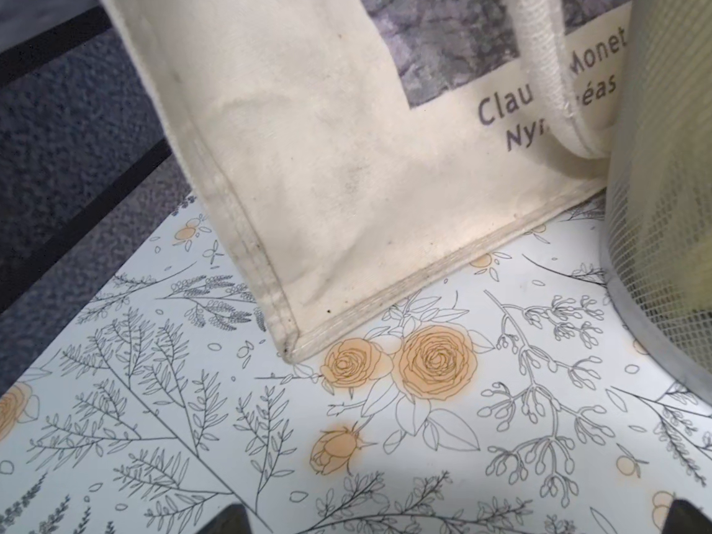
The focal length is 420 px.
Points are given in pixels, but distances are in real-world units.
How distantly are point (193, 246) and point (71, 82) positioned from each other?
0.402 ft

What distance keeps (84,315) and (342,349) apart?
15.5 centimetres

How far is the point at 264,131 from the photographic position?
0.578ft

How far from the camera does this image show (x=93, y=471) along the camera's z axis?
0.204 meters

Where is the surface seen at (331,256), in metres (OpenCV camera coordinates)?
(-0.009, -0.004, 0.208)

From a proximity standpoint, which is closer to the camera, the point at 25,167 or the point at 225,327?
the point at 225,327

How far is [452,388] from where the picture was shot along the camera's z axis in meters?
0.181

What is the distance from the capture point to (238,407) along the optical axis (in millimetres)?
205

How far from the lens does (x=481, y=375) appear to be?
0.181 m

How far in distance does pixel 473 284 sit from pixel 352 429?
9.3 cm

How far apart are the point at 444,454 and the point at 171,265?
203mm

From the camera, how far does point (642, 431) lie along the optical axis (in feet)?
0.475

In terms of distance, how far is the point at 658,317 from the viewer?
0.501 ft

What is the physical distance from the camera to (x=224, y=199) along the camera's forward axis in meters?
0.174

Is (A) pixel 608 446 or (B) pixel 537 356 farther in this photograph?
(B) pixel 537 356

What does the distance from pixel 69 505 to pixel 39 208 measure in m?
0.178

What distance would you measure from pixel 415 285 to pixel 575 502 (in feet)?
0.386

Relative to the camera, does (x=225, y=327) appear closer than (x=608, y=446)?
No

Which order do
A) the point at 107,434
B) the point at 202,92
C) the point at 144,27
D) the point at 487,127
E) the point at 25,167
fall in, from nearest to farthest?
the point at 144,27, the point at 202,92, the point at 487,127, the point at 107,434, the point at 25,167

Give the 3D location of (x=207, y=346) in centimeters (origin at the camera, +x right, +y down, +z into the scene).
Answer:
(-7.2, 3.9, 23.6)

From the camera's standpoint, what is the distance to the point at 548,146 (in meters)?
0.208

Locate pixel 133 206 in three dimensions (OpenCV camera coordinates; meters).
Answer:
(-0.154, -0.040, 0.352)

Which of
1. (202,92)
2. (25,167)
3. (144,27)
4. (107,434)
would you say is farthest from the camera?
(25,167)
